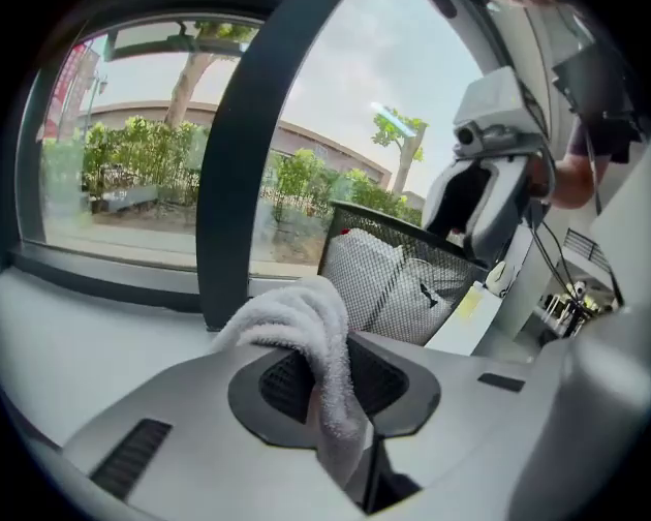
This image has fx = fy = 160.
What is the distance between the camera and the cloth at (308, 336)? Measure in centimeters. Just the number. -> 8.3
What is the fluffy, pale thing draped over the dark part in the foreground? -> A towel or cloth
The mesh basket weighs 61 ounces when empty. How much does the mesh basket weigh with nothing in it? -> 61 ounces
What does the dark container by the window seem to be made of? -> Black metal mesh
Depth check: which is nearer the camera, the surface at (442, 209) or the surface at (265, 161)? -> surface at (442, 209)
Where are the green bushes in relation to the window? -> The bushes are outside, on the other side of the window glass.
